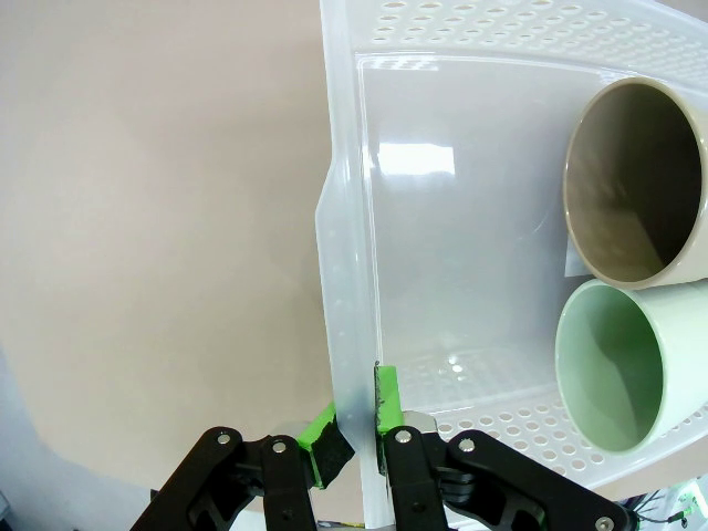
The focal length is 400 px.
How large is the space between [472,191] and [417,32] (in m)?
0.090

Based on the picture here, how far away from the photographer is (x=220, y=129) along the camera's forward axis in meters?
0.219

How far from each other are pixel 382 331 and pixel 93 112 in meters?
0.248

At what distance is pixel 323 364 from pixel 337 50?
0.200 m

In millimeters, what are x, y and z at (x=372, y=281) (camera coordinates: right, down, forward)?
(11, 6, 231)

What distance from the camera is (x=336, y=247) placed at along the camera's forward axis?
112mm

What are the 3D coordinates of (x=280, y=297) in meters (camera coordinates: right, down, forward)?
(-0.046, 0.016, 0.248)

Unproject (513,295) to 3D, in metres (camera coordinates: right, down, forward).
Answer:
(0.096, 0.015, 0.227)

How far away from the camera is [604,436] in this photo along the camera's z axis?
16.3 centimetres

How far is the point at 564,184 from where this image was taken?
0.607 feet

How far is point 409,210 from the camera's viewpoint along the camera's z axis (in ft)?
0.712

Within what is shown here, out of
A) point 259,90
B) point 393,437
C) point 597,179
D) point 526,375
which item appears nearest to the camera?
point 393,437

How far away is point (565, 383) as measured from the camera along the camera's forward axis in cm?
18.6

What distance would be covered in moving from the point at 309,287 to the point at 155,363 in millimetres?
144

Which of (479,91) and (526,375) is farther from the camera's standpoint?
(526,375)

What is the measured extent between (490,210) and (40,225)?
333 mm

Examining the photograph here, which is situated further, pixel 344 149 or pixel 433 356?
pixel 433 356

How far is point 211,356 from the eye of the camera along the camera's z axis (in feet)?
0.880

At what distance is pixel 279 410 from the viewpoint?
0.906 ft

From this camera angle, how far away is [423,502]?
0.079 metres

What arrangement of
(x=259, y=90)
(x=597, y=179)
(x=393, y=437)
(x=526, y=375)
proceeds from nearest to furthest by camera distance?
(x=393, y=437)
(x=597, y=179)
(x=259, y=90)
(x=526, y=375)

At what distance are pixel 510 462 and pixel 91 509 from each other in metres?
2.275

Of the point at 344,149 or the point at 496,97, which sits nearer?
the point at 344,149
